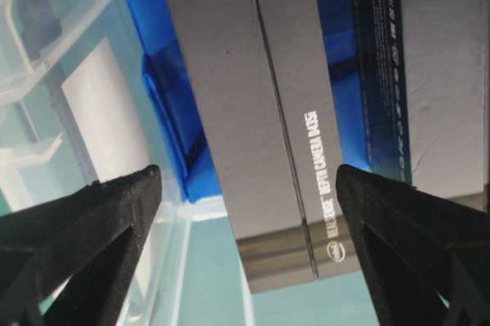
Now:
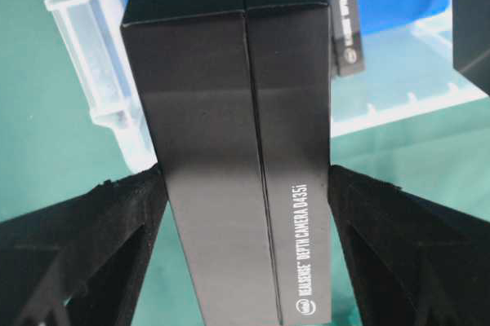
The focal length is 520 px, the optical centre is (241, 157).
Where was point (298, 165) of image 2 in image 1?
moved
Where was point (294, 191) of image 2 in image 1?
moved
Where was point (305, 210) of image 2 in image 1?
moved
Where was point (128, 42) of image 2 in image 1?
moved
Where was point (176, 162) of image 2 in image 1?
moved
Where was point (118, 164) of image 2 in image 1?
hidden
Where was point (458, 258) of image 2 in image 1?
on the gripper
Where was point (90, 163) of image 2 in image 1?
hidden
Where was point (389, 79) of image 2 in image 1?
out of view
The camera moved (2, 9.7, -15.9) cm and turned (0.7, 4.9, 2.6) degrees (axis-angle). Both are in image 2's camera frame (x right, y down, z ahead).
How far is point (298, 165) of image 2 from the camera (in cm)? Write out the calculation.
Match in image 1: it moved, so can't triangulate
Depth ≈ 15.7 cm
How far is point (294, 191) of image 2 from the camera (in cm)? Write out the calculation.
Match in image 1: it moved, so can't triangulate
Depth ≈ 16.4 cm
